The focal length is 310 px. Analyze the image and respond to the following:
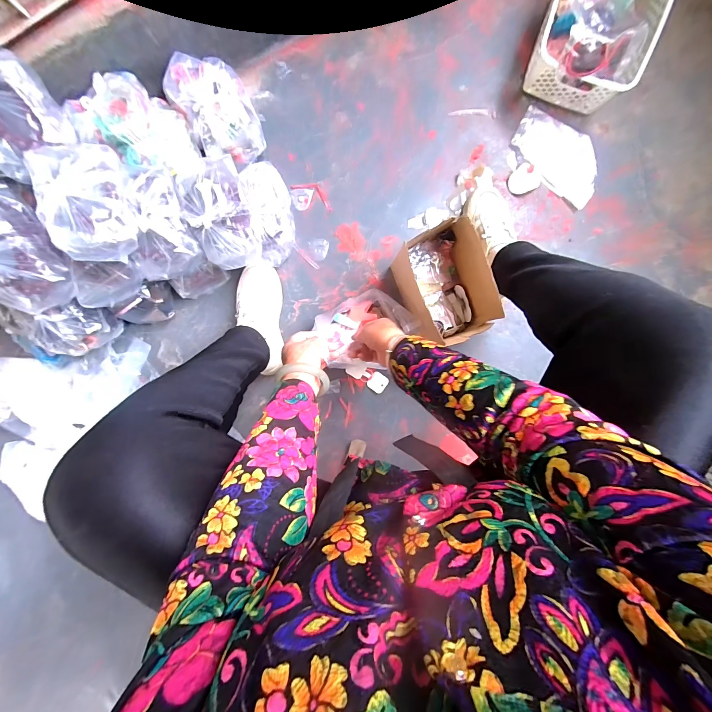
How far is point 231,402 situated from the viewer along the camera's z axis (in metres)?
0.45

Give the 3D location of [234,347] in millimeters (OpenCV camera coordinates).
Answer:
(-205, -14, 523)

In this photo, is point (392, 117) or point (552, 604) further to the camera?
point (392, 117)

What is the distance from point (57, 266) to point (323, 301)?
0.46 meters

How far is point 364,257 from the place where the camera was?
690 millimetres

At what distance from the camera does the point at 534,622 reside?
13.8cm

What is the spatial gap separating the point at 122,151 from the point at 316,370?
1.649 feet

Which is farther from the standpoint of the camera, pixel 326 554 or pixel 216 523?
pixel 216 523

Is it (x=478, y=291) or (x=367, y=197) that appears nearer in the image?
(x=478, y=291)

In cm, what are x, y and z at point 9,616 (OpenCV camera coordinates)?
(-87.0, 65.6, 78.2)

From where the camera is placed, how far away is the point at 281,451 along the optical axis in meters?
0.33

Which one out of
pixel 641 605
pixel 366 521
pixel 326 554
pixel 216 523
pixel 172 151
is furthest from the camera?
pixel 172 151

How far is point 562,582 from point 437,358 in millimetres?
248

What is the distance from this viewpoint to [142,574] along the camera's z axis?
0.28m

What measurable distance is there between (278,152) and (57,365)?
0.67 meters

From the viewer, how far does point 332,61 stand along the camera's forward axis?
2.191ft

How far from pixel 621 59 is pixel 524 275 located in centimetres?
50.2

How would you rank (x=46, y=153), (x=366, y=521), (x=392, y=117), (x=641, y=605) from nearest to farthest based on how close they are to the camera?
(x=641, y=605) < (x=366, y=521) < (x=46, y=153) < (x=392, y=117)

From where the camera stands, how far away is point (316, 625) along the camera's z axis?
0.539 feet

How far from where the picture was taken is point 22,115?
1.456ft

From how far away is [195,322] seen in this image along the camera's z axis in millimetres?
701

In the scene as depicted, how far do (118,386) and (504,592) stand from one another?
0.81 m

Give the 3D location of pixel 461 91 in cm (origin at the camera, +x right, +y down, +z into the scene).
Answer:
(23.1, -57.8, 68.1)
